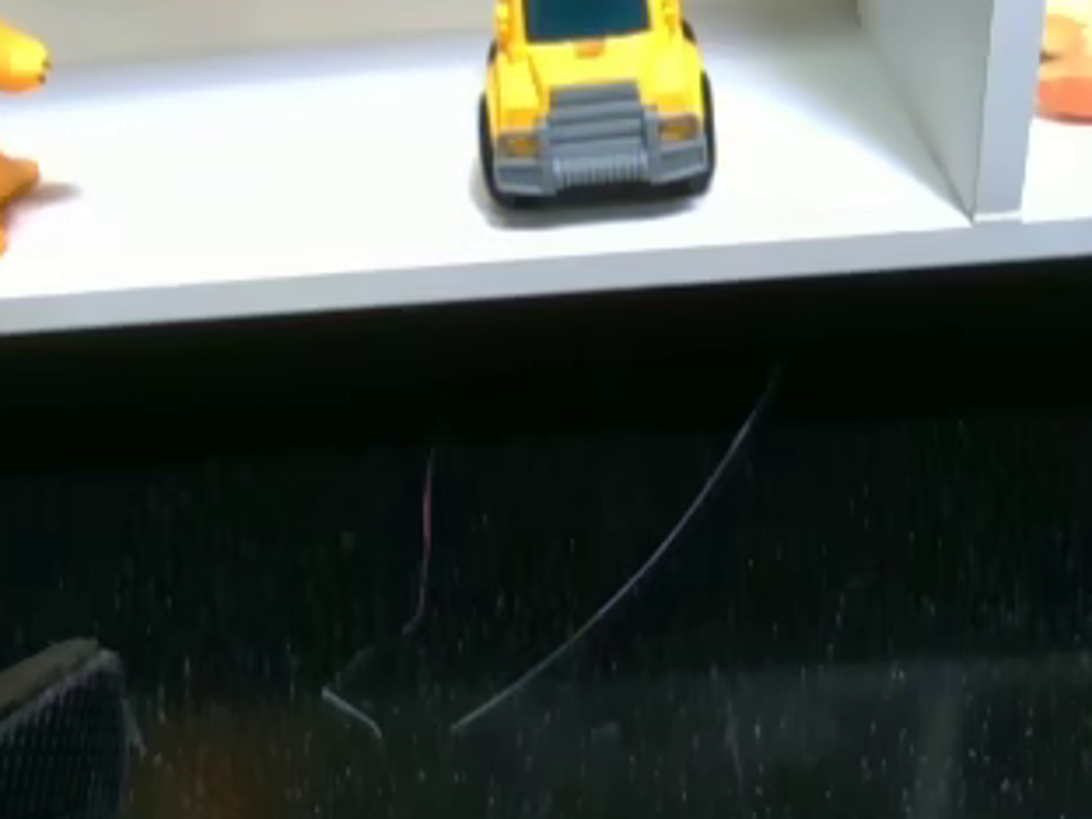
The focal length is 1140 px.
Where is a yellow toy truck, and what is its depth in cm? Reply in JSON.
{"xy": [600, 85], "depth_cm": 26.6}
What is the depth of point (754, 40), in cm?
41.7
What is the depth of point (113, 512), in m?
0.377
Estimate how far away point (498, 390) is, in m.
0.419
